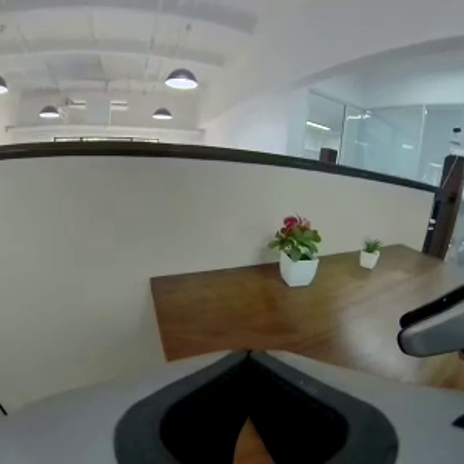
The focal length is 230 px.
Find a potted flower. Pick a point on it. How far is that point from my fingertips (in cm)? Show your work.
Where the fingertips would meet: pixel (258, 343), depth ~ 11.0 cm
Potted flower: pixel (296, 241), depth ~ 48.4 cm
Forward = object depth - fingertip depth = 48.4 - 11.0 = 37.4 cm
Right of the fingertips ~ 10.7 cm
Down from the fingertips ~ -4.3 cm
Distance = sqrt(forward**2 + right**2 + down**2) = sqrt(37.4**2 + 10.7**2 + (-4.3)**2) = 39.1 cm
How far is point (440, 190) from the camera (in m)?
1.109
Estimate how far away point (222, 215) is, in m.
0.517
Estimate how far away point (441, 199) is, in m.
1.170
